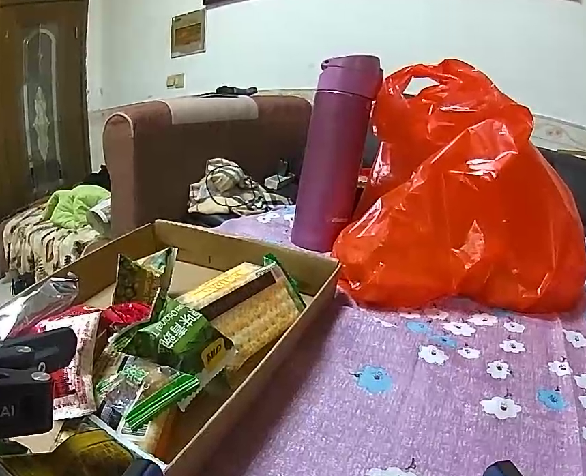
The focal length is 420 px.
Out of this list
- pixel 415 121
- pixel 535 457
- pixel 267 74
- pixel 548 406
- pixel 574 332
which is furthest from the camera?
pixel 267 74

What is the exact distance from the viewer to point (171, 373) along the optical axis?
187 mm

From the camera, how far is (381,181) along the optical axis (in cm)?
49.1

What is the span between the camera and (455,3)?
1508 millimetres

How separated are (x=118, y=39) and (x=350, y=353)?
10.738 feet

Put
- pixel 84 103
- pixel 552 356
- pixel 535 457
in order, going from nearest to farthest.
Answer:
pixel 535 457 → pixel 552 356 → pixel 84 103

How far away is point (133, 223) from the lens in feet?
4.51

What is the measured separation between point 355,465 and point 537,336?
0.697ft

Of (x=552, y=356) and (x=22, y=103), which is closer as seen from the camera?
(x=552, y=356)

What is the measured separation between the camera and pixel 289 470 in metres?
0.19

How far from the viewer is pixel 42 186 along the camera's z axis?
2.89 metres

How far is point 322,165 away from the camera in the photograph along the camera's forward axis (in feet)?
1.48

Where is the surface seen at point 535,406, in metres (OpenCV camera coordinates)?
(0.160, 0.103, 0.225)

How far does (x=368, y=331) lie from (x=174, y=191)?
1278 mm

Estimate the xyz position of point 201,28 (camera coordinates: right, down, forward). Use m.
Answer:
(-0.557, -1.313, 2.302)

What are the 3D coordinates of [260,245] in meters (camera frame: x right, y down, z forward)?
(-0.029, 0.007, 0.375)

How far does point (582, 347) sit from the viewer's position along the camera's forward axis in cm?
28.0

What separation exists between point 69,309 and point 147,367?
84 mm

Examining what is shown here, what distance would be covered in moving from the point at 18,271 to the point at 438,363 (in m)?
2.40

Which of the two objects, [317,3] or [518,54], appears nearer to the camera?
[518,54]

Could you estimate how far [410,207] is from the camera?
339 mm

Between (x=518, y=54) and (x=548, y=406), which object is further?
(x=518, y=54)

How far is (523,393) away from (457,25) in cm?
174.2
